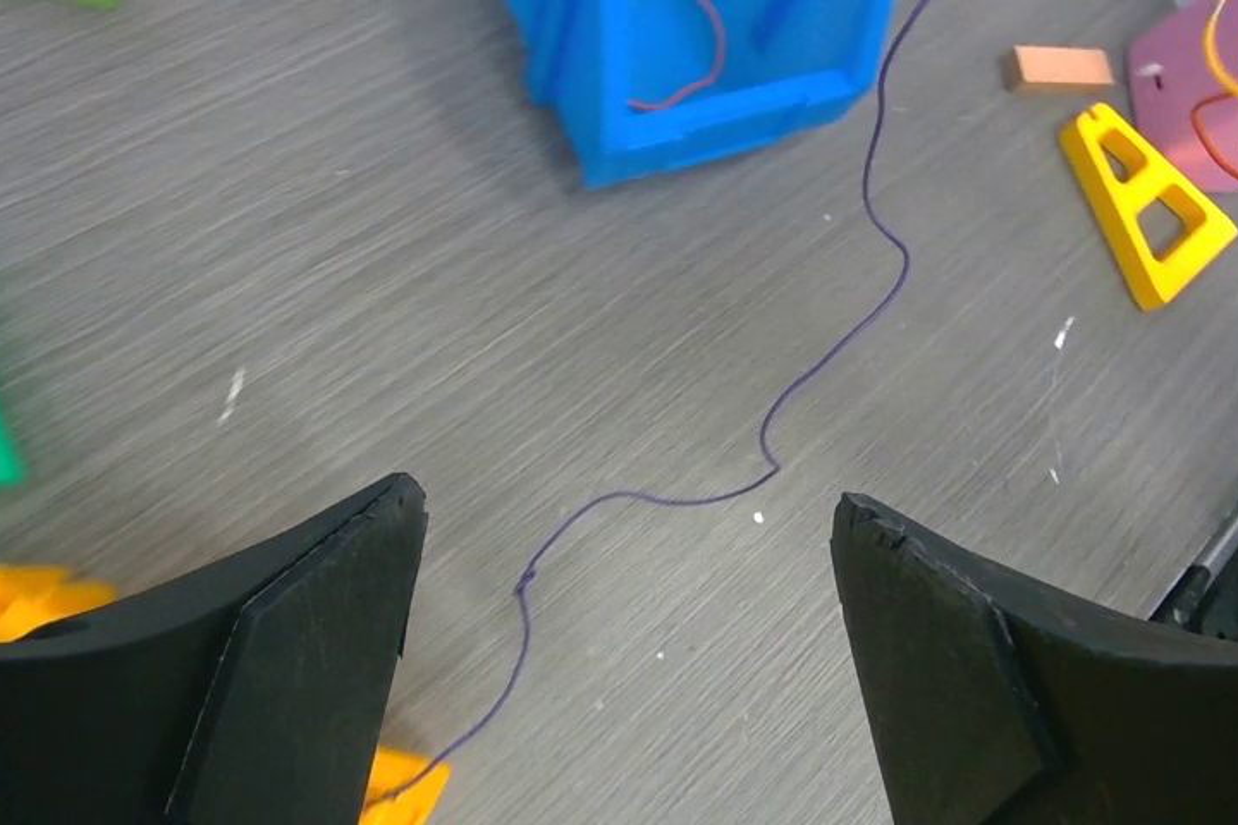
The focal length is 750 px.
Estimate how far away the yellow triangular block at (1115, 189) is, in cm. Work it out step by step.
Real size ≈ 12.3 cm
Edge pixels: (1062, 132), (1195, 274)
Size in pixels = √((1195 - 1062)² + (274 - 132)²) = 195 px
Distance = focal length · real size / size in pixels = 750 · 12.3 / 195 = 47.3 cm
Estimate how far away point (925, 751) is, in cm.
10.2
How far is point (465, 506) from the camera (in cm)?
32.5
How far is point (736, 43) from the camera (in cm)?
41.6
